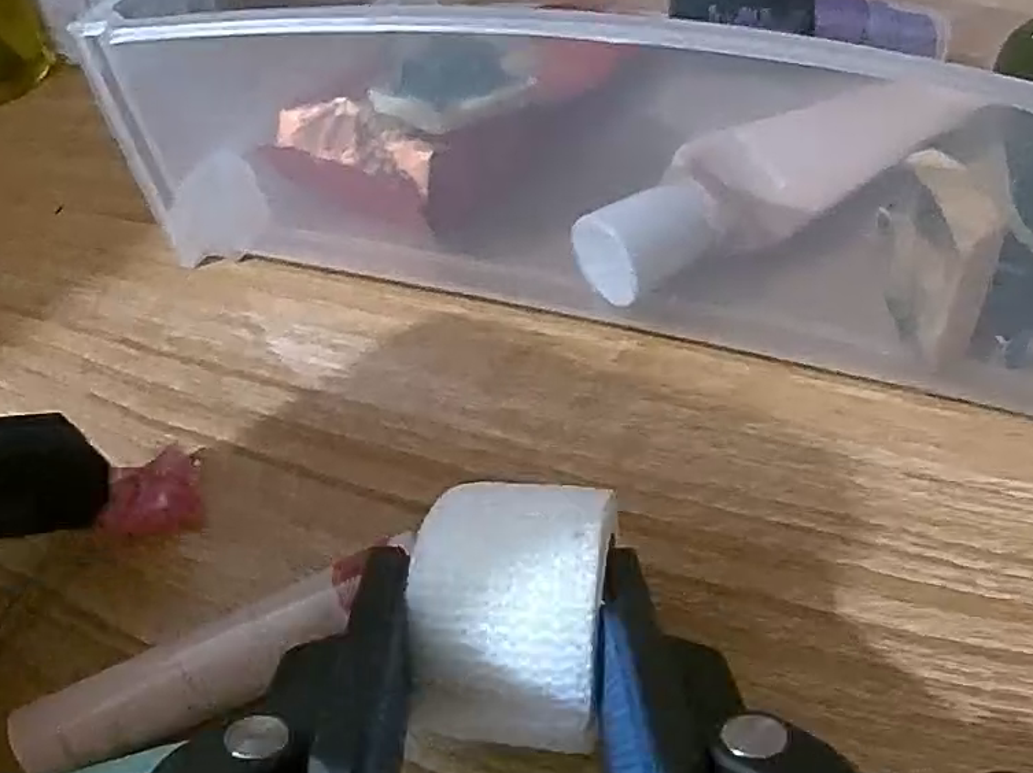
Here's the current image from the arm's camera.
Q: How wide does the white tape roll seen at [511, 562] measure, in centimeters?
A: Just about 2.4 cm.
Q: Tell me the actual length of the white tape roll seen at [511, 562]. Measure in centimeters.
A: Roughly 3.6 cm.
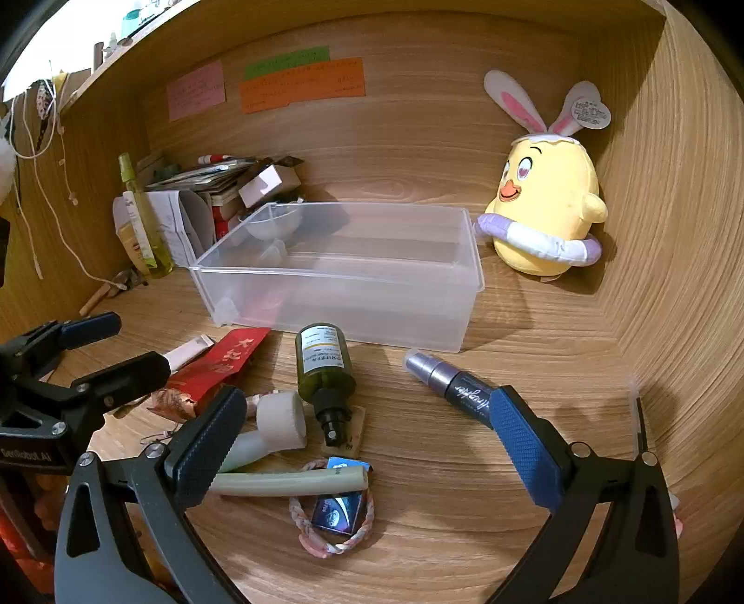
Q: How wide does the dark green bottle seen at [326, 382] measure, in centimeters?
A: Just about 3.9 cm.
